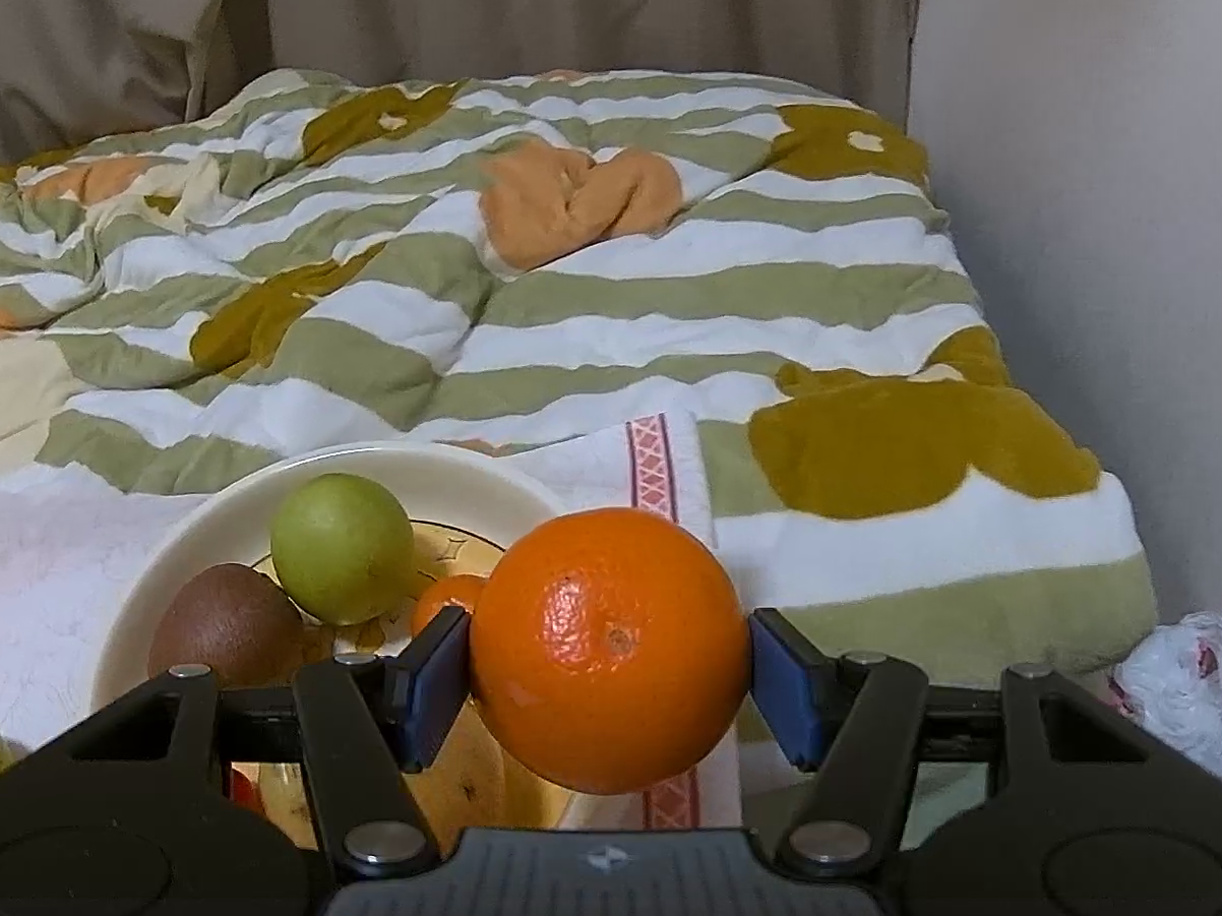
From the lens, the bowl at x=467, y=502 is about 28.5 cm away.
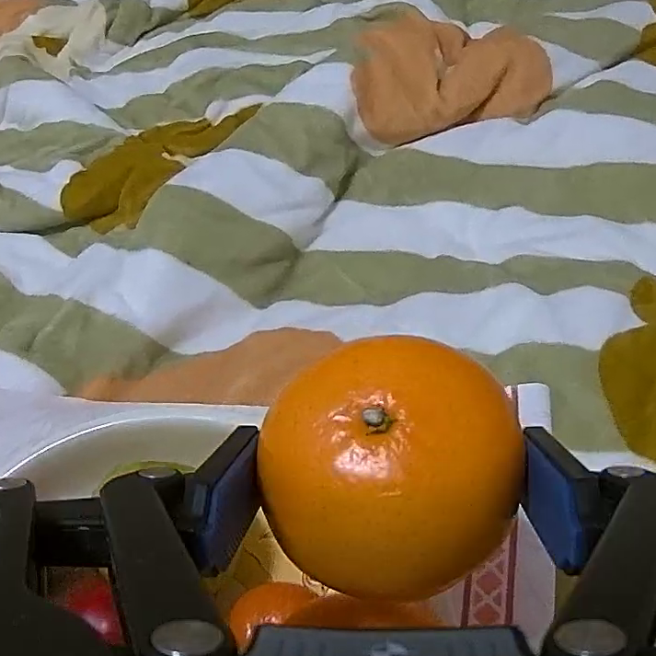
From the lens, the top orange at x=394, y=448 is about 11.5 cm away.
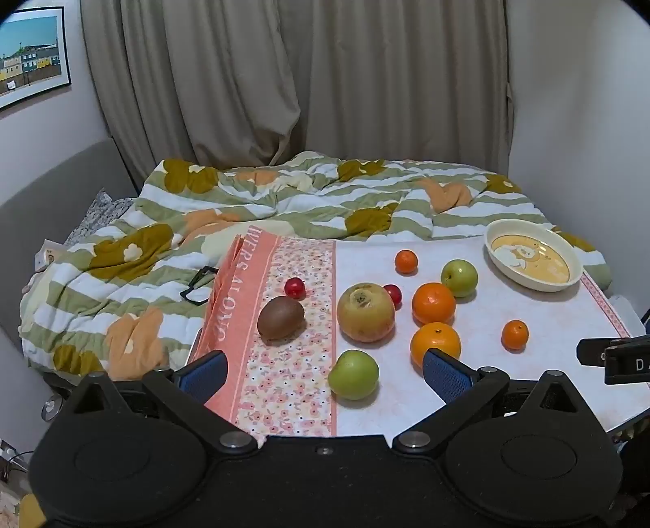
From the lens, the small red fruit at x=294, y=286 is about 43.5 cm away.
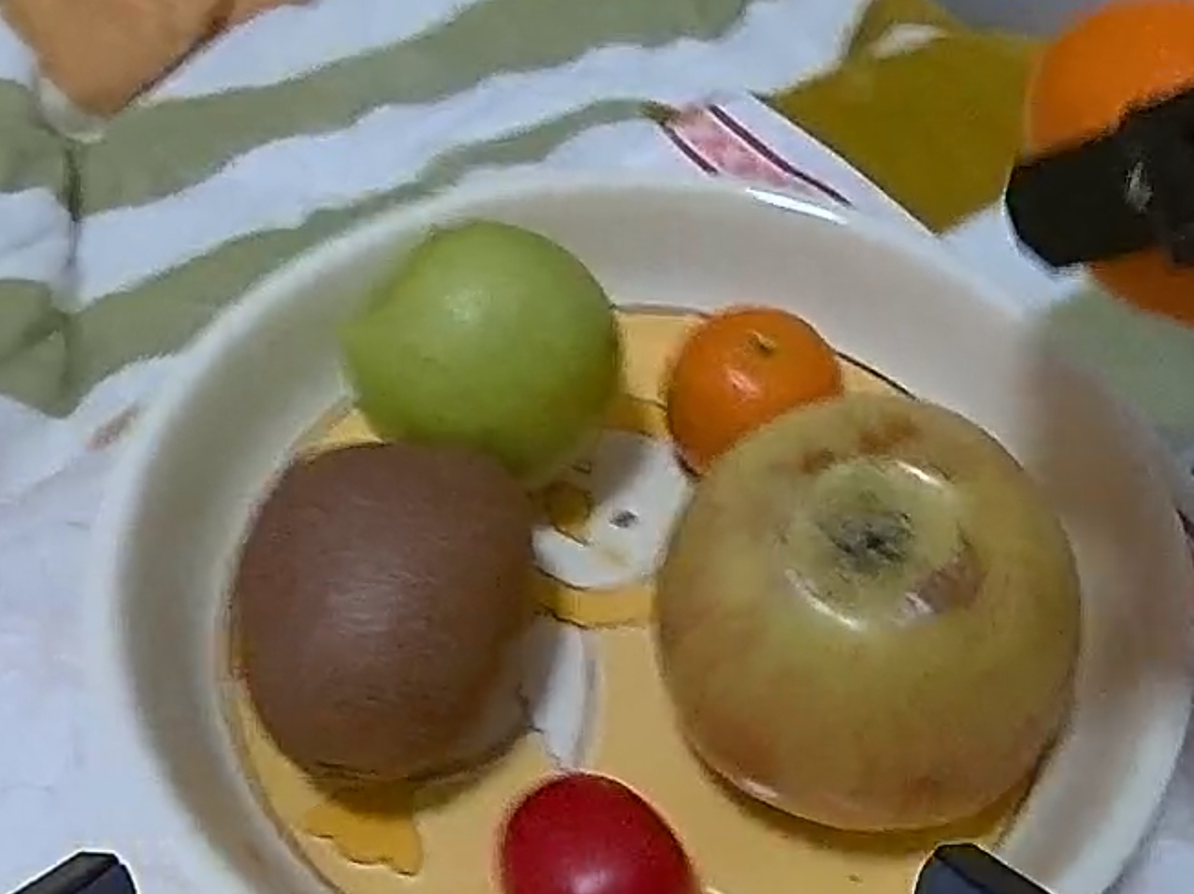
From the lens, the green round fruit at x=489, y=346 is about 25.0 cm away.
